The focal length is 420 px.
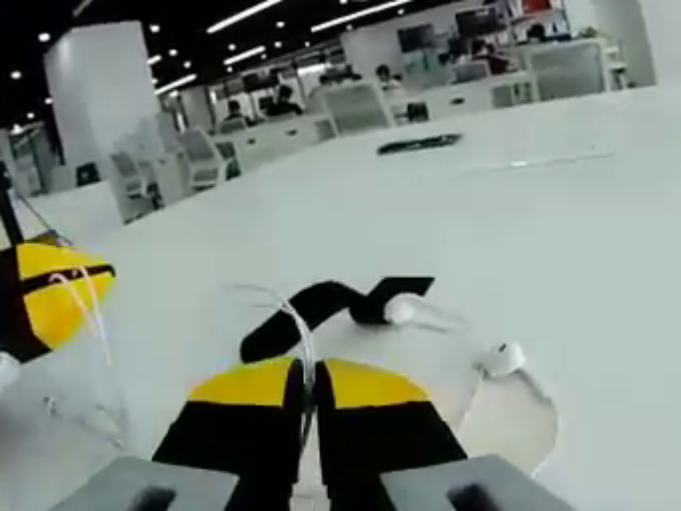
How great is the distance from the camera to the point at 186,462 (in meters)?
0.07

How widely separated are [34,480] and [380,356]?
0.18 meters

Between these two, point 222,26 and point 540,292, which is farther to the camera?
point 222,26

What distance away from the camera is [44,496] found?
12.9cm

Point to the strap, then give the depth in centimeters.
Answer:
(322, 306), 21.2 centimeters

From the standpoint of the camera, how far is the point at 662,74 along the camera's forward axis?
1851 millimetres

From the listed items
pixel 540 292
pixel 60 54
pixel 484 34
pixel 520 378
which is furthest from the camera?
pixel 484 34

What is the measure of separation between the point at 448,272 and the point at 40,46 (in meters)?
5.61

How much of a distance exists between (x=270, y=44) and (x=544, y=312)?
5.24m

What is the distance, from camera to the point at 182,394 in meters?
0.20

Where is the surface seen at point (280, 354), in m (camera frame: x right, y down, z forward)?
(-0.029, 0.050, 0.208)

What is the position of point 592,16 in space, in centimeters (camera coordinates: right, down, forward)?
(281.0, -239.2, 342.7)

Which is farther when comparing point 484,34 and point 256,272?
point 484,34

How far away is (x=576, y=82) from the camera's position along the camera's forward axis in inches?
69.91

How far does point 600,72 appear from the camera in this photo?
1.69 metres

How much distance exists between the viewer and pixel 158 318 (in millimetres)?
294

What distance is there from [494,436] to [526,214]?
0.23m

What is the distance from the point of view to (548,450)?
0.402 feet
